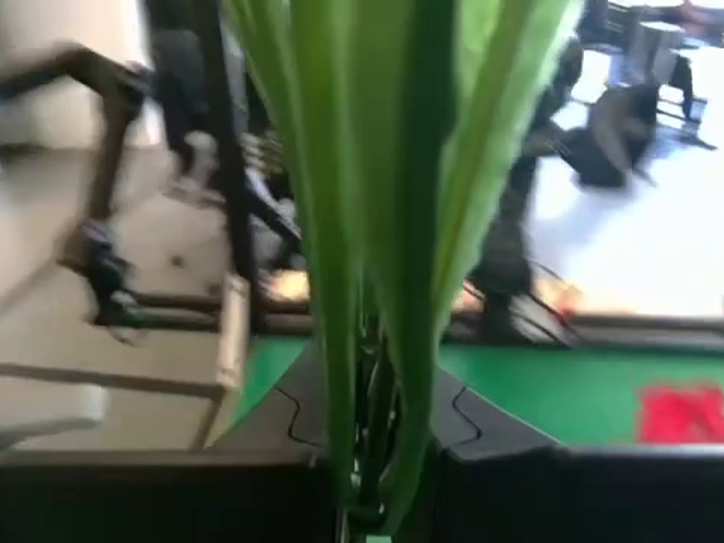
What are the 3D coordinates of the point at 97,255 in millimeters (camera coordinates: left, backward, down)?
(396, -696, -24)

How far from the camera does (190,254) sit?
2657 millimetres

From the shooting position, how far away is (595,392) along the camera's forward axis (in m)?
0.66

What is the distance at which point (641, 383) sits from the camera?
0.68 m

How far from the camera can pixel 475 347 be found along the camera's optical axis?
73.8 centimetres

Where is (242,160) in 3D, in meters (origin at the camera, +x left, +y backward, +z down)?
(0.154, -0.611, -0.141)

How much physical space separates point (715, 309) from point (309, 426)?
0.89 metres

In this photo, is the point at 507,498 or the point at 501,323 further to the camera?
the point at 501,323

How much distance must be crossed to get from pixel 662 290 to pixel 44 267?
286.4 cm

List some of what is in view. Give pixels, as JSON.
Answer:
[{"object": "green-stemmed flower", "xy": [365, 227]}]

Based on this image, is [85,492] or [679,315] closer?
[85,492]

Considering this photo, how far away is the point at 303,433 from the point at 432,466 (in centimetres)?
1.8

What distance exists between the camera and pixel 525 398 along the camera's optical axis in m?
0.65

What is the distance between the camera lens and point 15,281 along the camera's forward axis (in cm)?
245.7

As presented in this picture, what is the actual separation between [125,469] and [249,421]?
1.25 inches

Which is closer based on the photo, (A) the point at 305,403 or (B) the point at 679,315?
(A) the point at 305,403

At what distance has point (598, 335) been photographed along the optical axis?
2.425 ft

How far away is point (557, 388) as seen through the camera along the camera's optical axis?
2.188 ft
